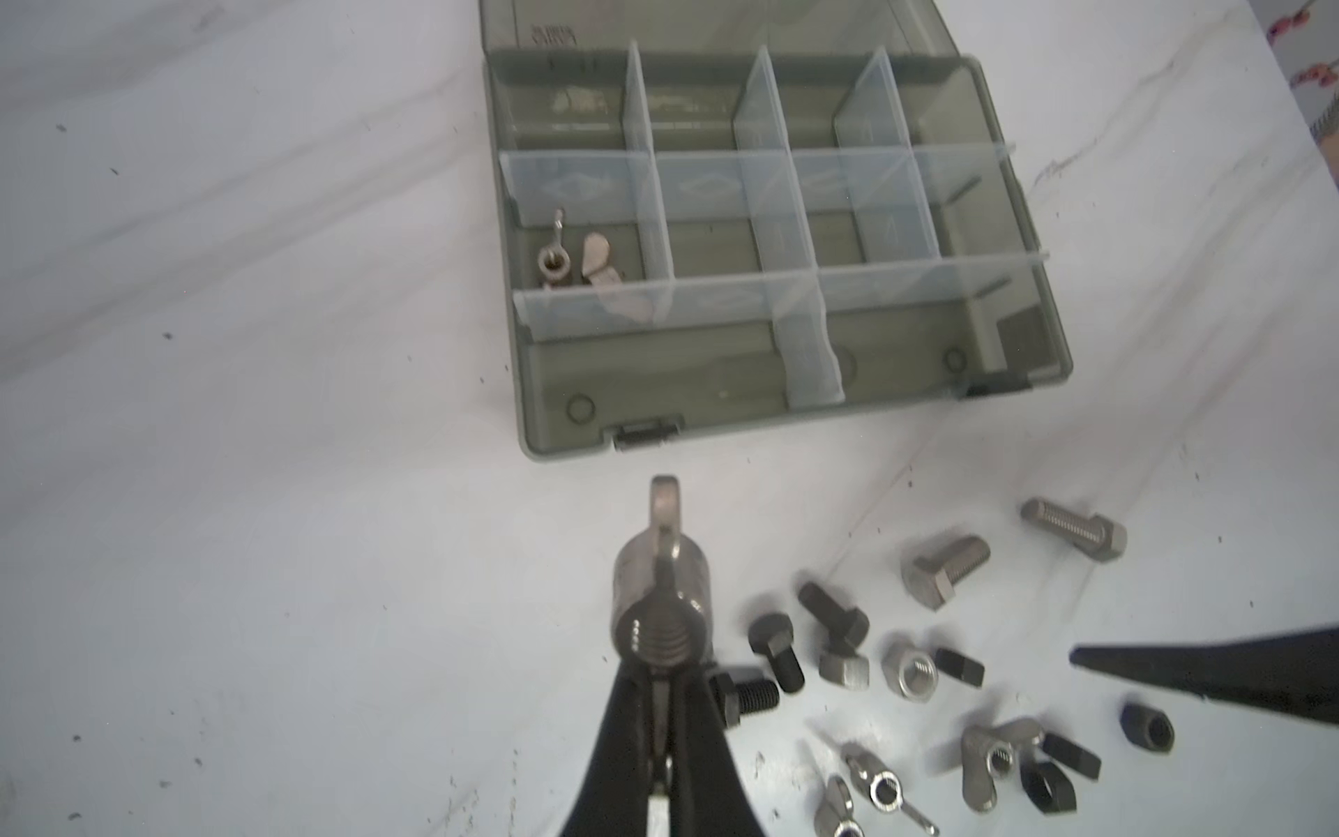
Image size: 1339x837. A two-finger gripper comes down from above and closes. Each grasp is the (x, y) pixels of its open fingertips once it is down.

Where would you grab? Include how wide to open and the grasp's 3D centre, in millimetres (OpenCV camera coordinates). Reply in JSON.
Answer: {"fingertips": [[925, 533], [963, 598]], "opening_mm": 39, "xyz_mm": [162, 86, 270]}

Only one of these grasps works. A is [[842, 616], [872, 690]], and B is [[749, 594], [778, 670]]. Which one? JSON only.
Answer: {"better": "B", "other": "misses"}

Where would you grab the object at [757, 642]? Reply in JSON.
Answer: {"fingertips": [[751, 598], [779, 663]]}

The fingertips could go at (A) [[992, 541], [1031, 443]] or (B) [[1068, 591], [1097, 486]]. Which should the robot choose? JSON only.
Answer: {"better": "B", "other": "misses"}

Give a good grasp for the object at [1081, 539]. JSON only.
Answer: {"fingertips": [[1052, 556], [1072, 488]]}

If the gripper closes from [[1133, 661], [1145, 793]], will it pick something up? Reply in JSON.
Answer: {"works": true}

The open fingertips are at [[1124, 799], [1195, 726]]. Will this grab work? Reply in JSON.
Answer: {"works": false, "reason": "misses"}

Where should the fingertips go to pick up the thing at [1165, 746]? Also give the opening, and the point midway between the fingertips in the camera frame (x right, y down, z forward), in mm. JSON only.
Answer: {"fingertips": [[1139, 769], [1144, 684]], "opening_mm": 43, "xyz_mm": [280, 175, 274]}

